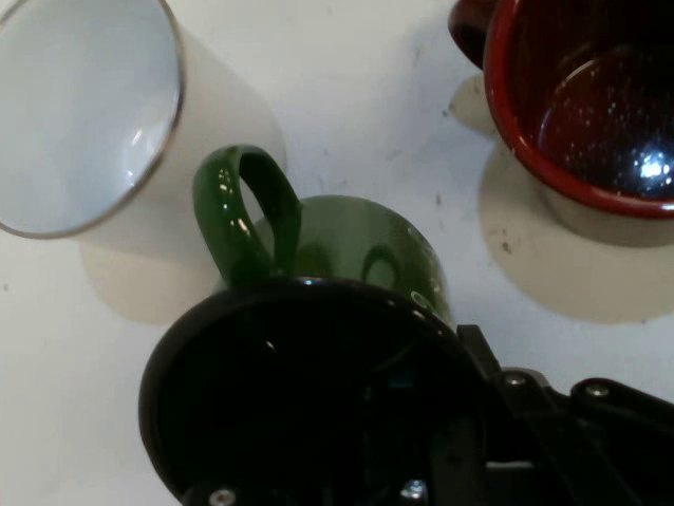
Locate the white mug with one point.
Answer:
(93, 115)

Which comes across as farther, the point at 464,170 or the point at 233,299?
the point at 464,170

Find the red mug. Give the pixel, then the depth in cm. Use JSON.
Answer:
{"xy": [591, 104], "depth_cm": 26.4}

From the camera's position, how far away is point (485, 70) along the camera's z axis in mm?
199

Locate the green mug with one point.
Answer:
[348, 253]

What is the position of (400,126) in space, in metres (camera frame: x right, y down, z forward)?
(0.030, -0.060, 0.299)

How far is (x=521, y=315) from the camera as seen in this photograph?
26.5 cm

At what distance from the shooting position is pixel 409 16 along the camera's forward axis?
1.008ft

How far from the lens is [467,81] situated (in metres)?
0.29

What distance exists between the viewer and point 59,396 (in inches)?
13.48

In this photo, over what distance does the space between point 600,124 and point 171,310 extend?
21.7 cm

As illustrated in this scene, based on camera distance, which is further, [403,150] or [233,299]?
[403,150]

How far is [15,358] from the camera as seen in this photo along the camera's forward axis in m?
0.36

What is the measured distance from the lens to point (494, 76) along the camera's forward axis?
0.640 ft

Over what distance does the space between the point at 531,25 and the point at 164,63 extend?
16.6cm

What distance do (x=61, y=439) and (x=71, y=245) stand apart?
0.10 metres

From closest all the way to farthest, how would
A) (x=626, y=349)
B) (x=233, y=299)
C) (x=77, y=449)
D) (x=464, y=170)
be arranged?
(x=233, y=299) < (x=626, y=349) < (x=464, y=170) < (x=77, y=449)

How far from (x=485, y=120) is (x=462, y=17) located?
62 millimetres

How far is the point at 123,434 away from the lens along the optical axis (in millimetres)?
324

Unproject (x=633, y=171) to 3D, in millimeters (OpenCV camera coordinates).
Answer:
(117, -32, 255)
